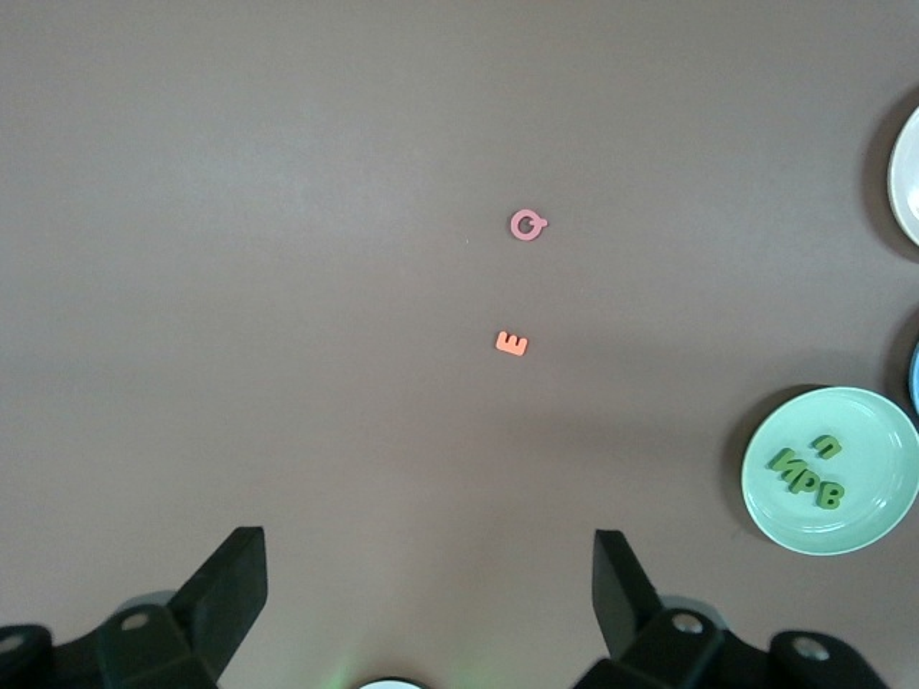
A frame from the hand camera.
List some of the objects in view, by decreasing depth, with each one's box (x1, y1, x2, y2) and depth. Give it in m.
1. green letter: [790, 469, 820, 494], 0.635 m
2. mint green plate: [741, 388, 919, 556], 0.633 m
3. green letter: [817, 482, 846, 510], 0.633 m
4. green letter: [768, 448, 807, 484], 0.632 m
5. green letter: [811, 435, 843, 459], 0.629 m
6. orange letter: [495, 332, 528, 356], 0.621 m
7. pink letter: [510, 210, 549, 241], 0.598 m

